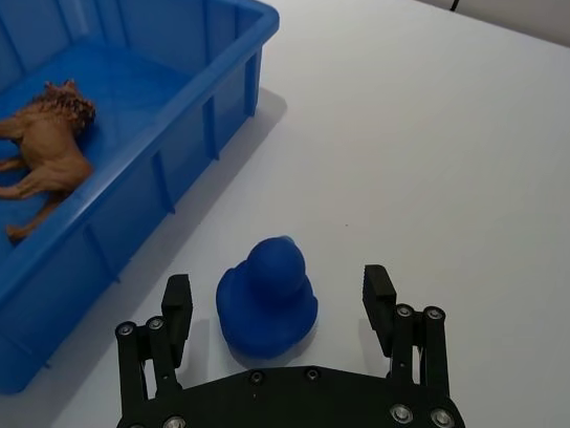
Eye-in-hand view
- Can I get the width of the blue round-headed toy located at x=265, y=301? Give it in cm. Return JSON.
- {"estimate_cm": 4.2}
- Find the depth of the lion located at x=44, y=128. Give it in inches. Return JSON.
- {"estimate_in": 8.9}
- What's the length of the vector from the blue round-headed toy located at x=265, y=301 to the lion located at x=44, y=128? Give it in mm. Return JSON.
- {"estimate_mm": 155}
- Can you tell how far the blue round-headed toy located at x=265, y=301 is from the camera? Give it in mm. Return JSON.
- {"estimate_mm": 172}
